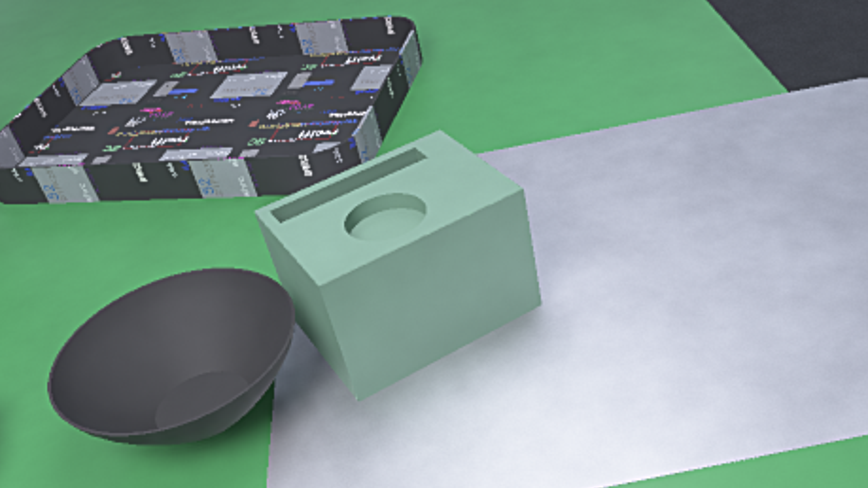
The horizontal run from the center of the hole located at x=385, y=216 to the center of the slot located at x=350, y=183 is 44 millimetres.
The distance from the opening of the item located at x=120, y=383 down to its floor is 45 millimetres.
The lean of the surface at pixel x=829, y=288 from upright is 90 deg.
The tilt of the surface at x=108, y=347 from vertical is 37 deg.
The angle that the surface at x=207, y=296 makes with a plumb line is 35 deg.
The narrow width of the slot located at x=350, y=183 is 16 millimetres.
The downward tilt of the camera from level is 34 deg.
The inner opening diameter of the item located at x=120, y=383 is 125 millimetres.
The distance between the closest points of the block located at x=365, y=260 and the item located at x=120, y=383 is 5 millimetres.
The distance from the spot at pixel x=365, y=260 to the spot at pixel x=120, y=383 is 163 millimetres.
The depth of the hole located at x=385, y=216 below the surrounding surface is 10 millimetres.
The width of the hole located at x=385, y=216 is 44 millimetres.
